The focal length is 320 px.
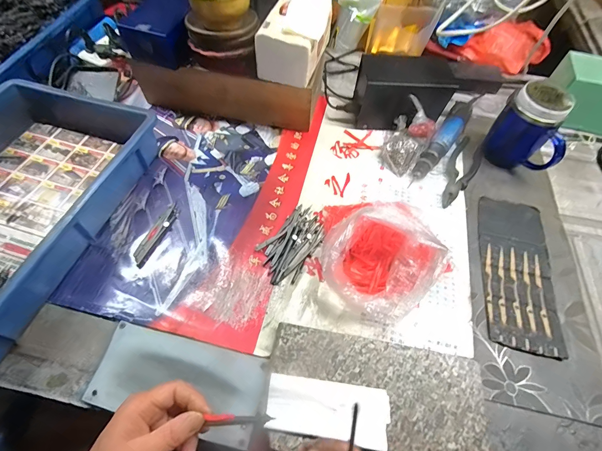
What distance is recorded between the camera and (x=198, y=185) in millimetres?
545

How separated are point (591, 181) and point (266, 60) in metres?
0.611

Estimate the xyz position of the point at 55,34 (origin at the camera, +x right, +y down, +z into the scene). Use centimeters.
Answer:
(-50.1, -39.1, 65.1)

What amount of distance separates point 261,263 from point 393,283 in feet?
0.618

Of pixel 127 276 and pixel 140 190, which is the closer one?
pixel 127 276

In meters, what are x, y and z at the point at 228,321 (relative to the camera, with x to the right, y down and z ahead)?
(-0.097, 0.128, 0.424)

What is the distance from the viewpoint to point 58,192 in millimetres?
524

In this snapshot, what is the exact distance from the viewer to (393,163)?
557mm

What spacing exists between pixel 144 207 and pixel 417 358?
46.1 cm

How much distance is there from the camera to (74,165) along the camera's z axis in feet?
1.837

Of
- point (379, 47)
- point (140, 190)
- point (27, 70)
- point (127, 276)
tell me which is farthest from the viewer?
point (379, 47)

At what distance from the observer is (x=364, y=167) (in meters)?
0.575

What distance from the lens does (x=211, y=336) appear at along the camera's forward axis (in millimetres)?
413

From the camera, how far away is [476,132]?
2.028 feet

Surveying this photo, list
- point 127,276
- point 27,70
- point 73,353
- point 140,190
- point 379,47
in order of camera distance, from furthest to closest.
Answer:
1. point 379,47
2. point 27,70
3. point 140,190
4. point 127,276
5. point 73,353

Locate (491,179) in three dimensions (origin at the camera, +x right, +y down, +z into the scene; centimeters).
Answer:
(33.5, -8.1, 56.1)

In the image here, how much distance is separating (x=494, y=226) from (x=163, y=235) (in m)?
0.524

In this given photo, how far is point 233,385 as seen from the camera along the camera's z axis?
380mm

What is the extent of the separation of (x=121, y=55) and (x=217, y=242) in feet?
1.625

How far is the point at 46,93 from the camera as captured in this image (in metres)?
0.552

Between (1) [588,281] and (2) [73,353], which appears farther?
(1) [588,281]

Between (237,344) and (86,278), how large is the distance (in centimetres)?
23.9
